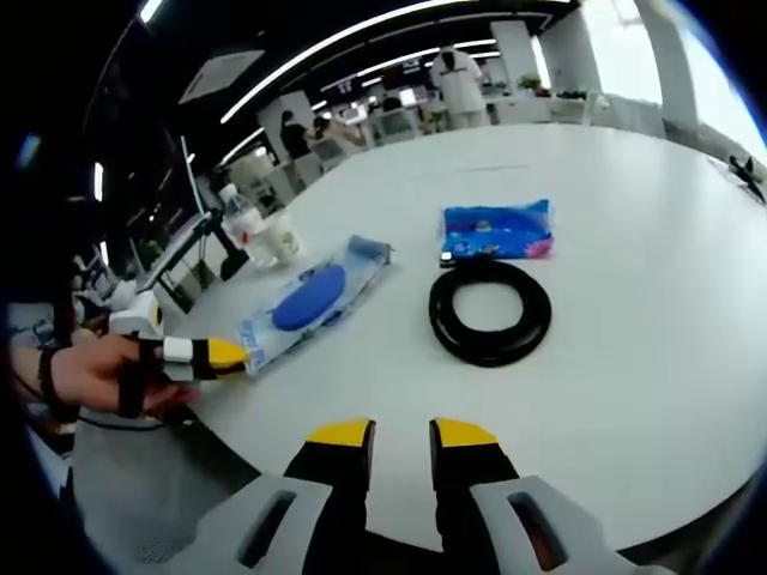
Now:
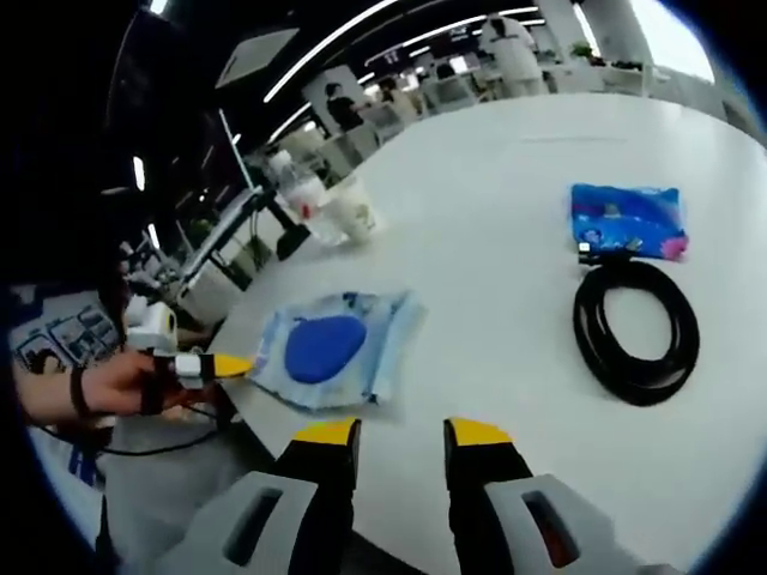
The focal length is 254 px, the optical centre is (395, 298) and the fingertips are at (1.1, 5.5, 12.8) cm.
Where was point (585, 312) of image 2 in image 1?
[437, 303]
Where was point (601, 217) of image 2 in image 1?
[472, 232]
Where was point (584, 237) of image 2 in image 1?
[452, 249]
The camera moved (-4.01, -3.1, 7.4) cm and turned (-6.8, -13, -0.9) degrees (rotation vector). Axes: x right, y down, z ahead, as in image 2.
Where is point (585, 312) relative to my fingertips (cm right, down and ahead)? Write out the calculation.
Same point in image 1: (437, 303)
Lens distortion: too large to triangulate
Estimated depth ≈ 13.7 cm
Right of the camera ≈ 12.9 cm
Down from the camera ≈ 0.9 cm
From the fingertips = (right, down, depth) − fingertips = (12.9, 0.9, 13.7) − (1.1, 5.5, 12.8) = (11.8, -4.6, 0.9) cm
Between the fingers? no
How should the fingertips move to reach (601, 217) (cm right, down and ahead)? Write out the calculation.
Same point in image 1: (472, 232)
Lens distortion: too large to triangulate
Estimated depth ≈ 17.1 cm
Right of the camera ≈ 19.3 cm
Down from the camera ≈ -7.7 cm
From the fingertips = (right, down, depth) − fingertips = (19.3, -7.7, 17.1) − (1.1, 5.5, 12.8) = (18.2, -13.2, 4.3) cm
Between the fingers? no
